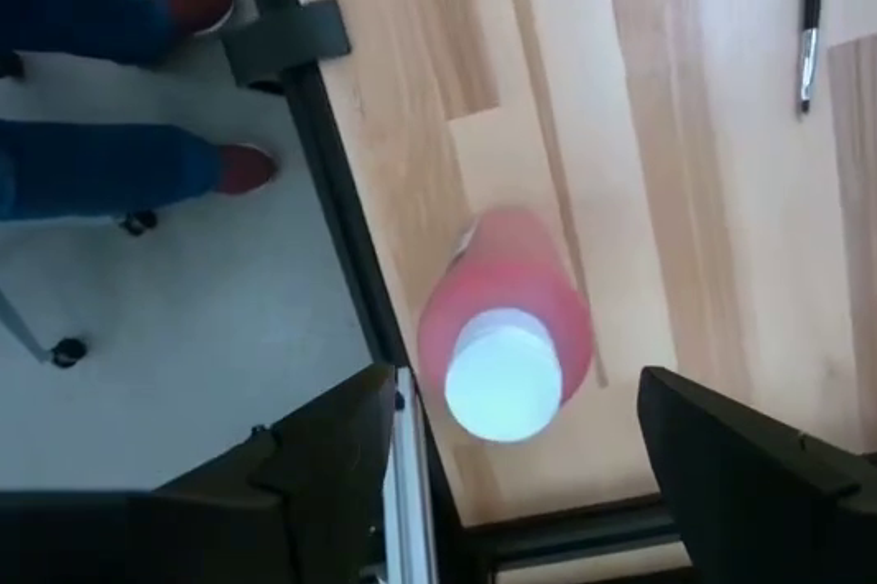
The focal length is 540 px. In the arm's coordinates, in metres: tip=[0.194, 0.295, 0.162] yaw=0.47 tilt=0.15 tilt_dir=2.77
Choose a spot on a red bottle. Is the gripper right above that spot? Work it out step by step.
Red bottle: pixel (505, 323)
Where the gripper would land: (520, 362)
Error right in the image ≈ -0.004 m
Error up in the image ≈ 0.006 m
Image right, in the arm's axes = (cos(yaw), sin(yaw)) = (cos(0.47), sin(0.47)) = (0.892, 0.453)
Image up, in the arm's axes = (-sin(yaw), cos(yaw)) = (-0.453, 0.892)
Move = error right · image right + error up · image up = -0.004 · (0.892, 0.453) + 0.006 · (-0.453, 0.892) = (-0.006, 0.004) m
Target = tip + move = (0.194, 0.295) + (-0.006, 0.004) = (0.188, 0.299) m
Length of the move = √((-0.006)² + 0.004²) = 0.007 m
Lined up (within 0.02 m)? 0.007 < 0.02, so yes
